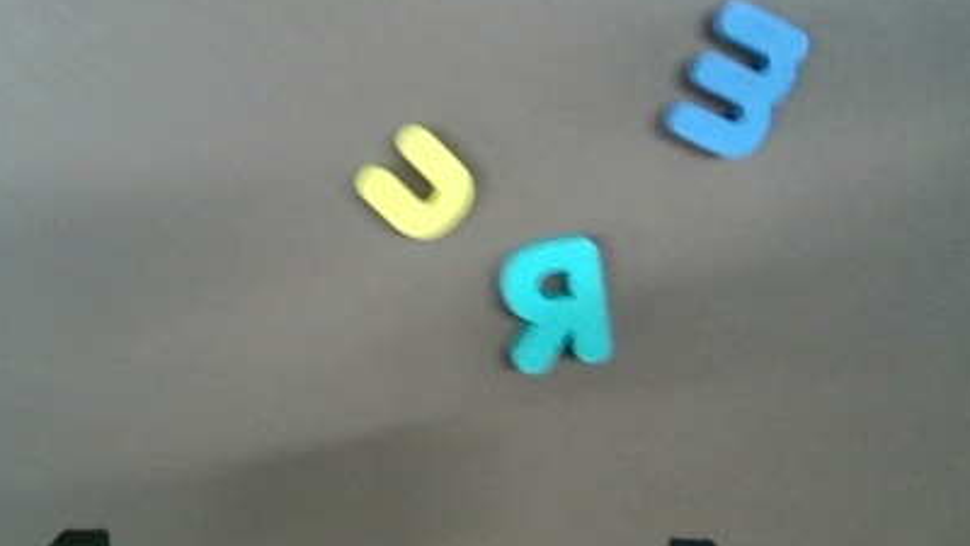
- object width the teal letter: 0.024 metres.
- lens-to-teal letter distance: 0.248 metres.
